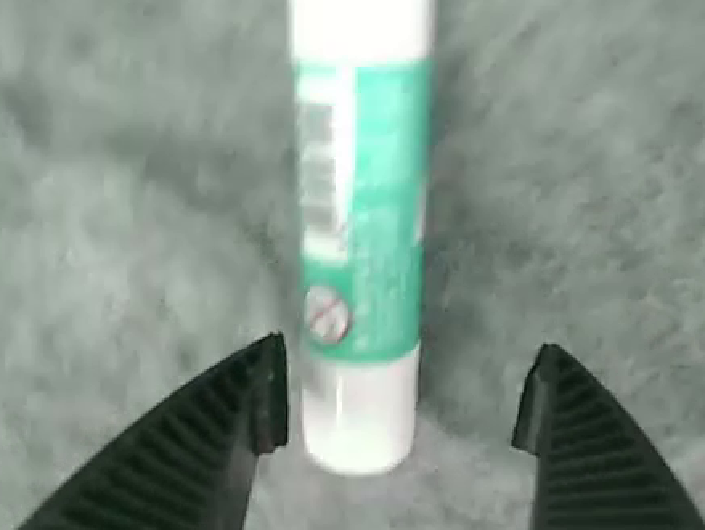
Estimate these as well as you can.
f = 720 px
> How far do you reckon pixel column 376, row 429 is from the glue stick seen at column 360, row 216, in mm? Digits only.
41
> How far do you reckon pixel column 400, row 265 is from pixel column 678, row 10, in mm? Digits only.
59
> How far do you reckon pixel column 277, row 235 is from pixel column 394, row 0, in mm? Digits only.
47
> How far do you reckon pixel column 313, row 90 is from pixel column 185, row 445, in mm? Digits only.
53
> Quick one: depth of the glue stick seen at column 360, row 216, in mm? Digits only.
108
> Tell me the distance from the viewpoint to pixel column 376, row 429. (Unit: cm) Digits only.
12.6
